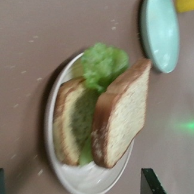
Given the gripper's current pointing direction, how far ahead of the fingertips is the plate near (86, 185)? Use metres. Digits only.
0.151
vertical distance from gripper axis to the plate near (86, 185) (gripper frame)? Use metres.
down 0.092
